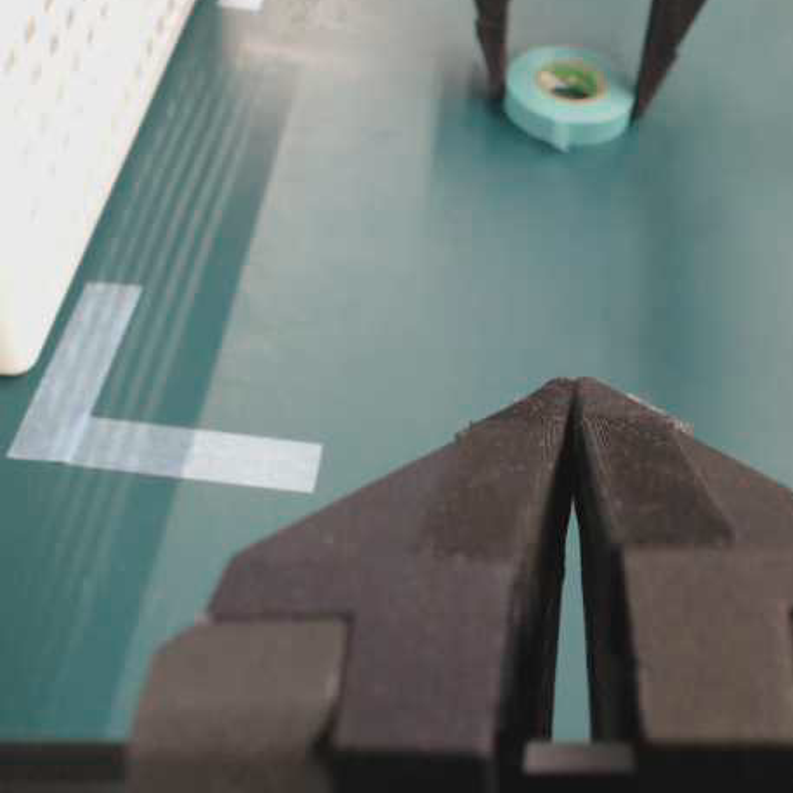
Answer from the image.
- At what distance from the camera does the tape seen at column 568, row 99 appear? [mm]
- About 448 mm
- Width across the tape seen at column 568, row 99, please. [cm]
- About 5.3 cm
